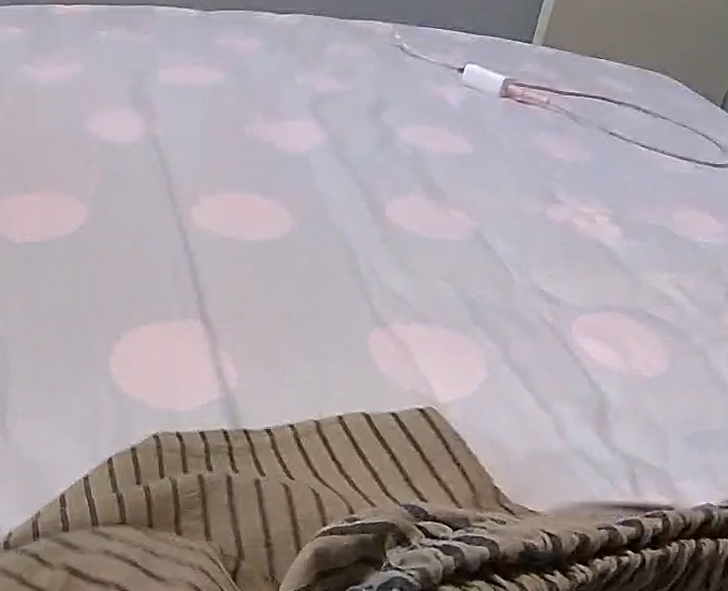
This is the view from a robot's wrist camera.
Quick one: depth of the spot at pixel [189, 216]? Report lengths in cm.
about 54.6 centimeters
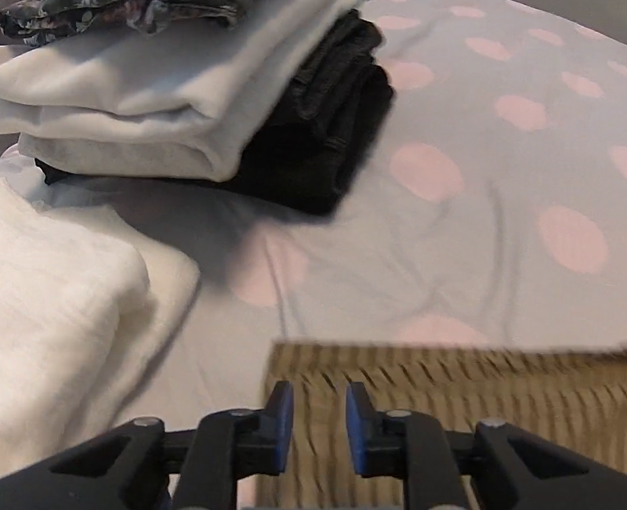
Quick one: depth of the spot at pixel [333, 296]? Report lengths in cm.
about 30.6 centimeters
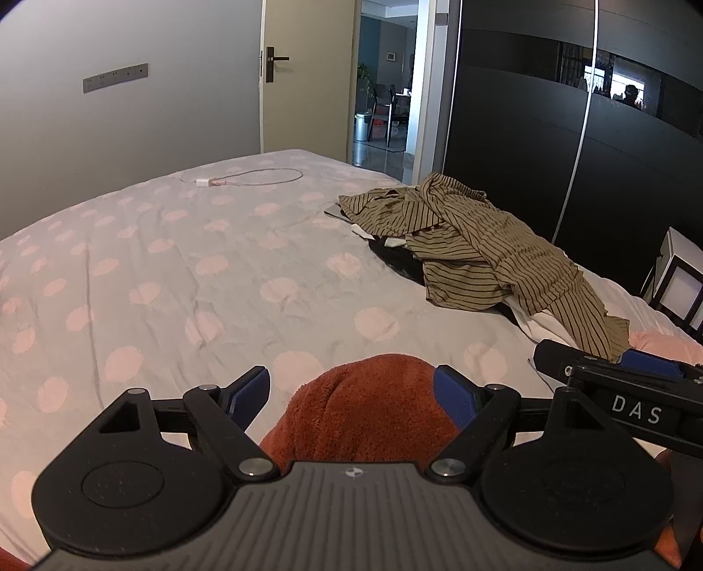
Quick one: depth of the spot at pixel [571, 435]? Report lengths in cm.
about 6.0 centimeters
